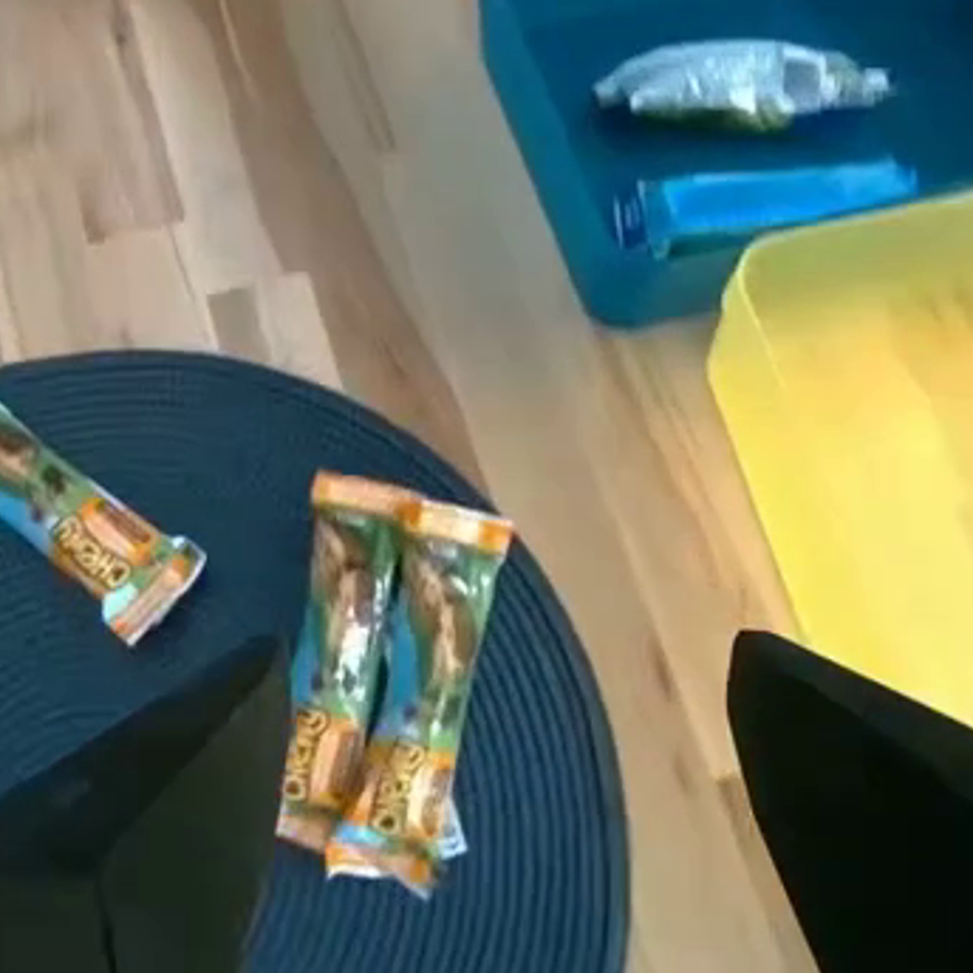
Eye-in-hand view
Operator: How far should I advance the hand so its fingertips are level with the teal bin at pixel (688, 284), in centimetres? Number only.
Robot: 27.2
